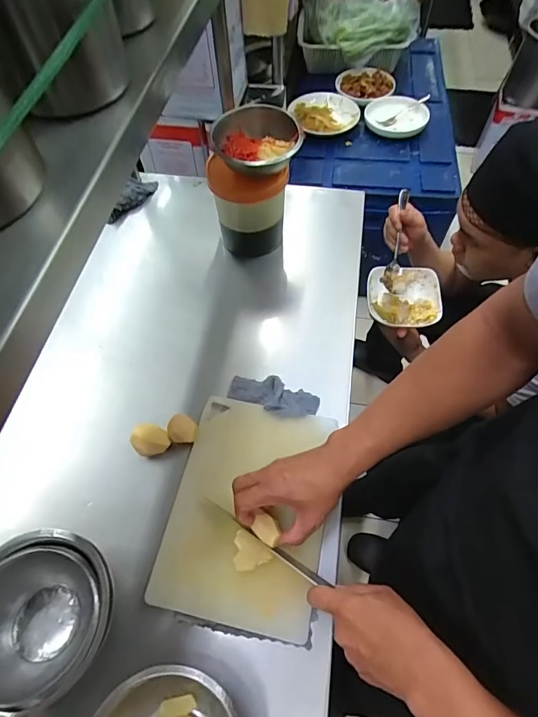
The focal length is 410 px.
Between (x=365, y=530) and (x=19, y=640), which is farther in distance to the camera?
(x=365, y=530)

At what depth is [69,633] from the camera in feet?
1.615

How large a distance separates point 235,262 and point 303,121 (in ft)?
3.285

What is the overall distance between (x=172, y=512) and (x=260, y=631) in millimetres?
186

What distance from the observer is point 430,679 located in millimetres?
368

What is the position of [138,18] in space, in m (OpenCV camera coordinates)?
(-0.139, -0.362, 0.434)

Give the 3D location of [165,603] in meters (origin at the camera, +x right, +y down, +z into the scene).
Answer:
(-0.130, 0.307, 0.513)

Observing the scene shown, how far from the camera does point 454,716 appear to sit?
346 mm

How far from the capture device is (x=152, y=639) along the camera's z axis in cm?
51.7

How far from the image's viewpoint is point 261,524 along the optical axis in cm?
52.1

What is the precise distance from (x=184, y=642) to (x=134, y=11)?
28.69 inches

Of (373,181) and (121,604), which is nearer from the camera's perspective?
(121,604)

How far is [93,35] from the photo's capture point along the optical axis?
0.323 meters

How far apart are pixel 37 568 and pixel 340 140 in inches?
60.42

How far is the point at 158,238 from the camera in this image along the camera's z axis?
865mm

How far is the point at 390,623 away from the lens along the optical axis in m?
0.414

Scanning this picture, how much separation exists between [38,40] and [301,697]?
27.54 inches

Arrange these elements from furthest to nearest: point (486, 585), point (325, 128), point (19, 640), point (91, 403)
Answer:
point (325, 128) → point (91, 403) → point (19, 640) → point (486, 585)

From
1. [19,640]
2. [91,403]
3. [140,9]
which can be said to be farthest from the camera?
[91,403]

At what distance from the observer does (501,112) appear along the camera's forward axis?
76.69 inches

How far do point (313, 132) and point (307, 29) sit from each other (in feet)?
1.784

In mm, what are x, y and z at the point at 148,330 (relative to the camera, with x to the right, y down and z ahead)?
(-220, -52, 747)

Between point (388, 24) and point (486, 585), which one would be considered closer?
point (486, 585)
